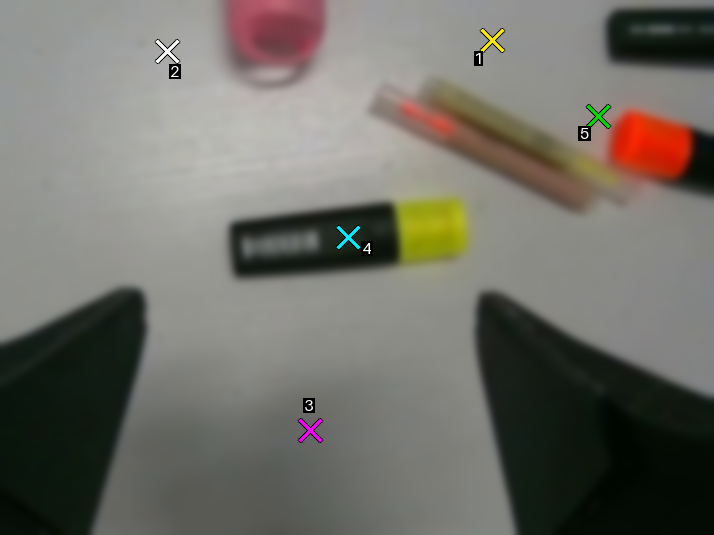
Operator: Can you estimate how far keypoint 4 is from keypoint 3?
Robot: They're about 9.0 centimetres apart.
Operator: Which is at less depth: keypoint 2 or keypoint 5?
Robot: Keypoint 2 is closer to the camera.
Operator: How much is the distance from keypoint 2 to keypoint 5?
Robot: Roughly 21.1 centimetres in a straight line.
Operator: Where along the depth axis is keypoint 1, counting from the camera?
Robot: About 29.0 centimetres.
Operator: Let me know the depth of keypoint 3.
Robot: Its depth is about 27.4 centimetres.
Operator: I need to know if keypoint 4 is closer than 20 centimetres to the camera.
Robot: no
